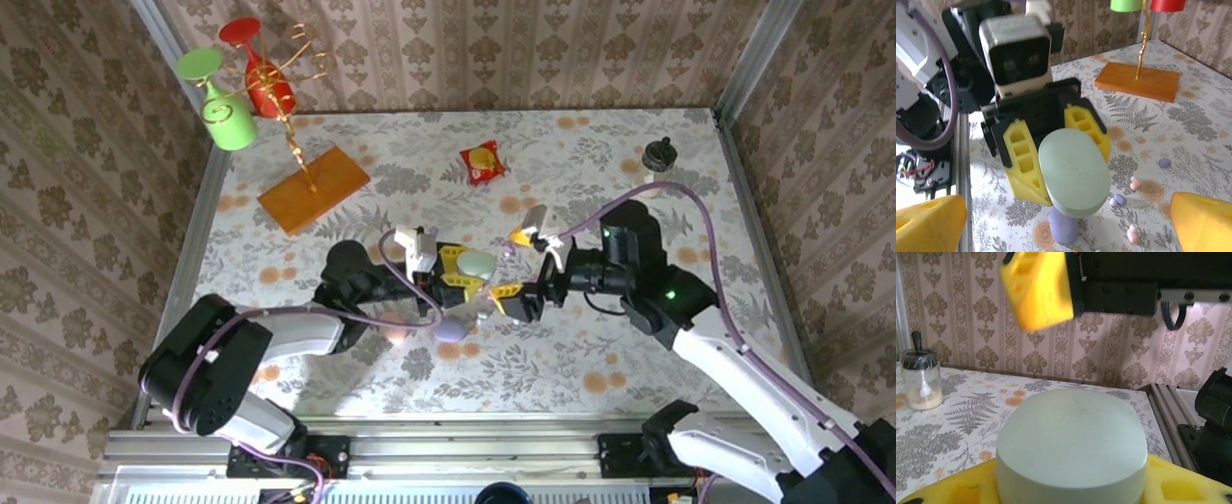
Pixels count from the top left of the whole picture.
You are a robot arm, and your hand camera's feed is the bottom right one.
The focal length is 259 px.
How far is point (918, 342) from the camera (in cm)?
47.5
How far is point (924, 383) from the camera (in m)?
0.489
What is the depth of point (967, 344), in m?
0.733
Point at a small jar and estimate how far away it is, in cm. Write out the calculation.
Position in the image: (920, 379)
Endpoints: (916, 330), (924, 409)
Size in pixels = √((924 - 916)² + (409 - 330)²) = 79 px
Actual size ≈ 15.3 cm
Depth = focal length × actual size / size in pixels = 259 × 15.3 / 79 = 50.2 cm
